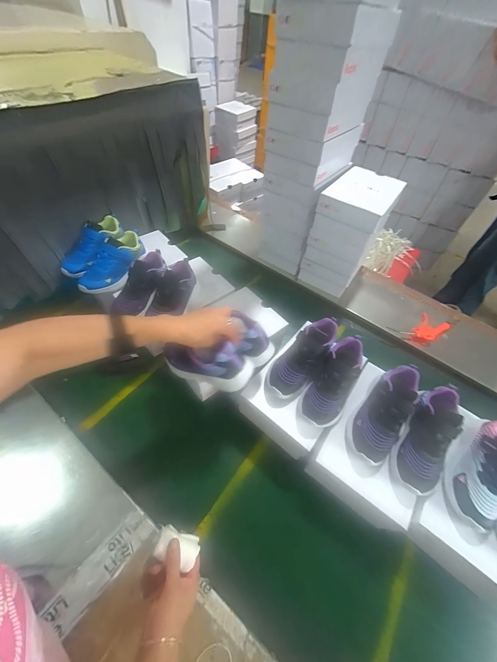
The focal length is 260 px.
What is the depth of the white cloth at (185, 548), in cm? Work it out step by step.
Edge pixels: (157, 541), (197, 557)
True size: about 7.2 cm
Size in the image = sqrt((197 - 157)^2 + (557 - 541)^2) = 43 px
Distance from the camera = focal length * true size / size in the image = 260 * 7.2 / 43 = 43.5 cm
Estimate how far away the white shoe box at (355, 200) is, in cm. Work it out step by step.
Edge pixels: (321, 191), (388, 217)
True size: about 20.7 cm
Size in the image = sqrt((388 - 321)^2 + (217 - 191)^2) = 72 px
Distance from the camera = focal length * true size / size in the image = 260 * 20.7 / 72 = 74.8 cm
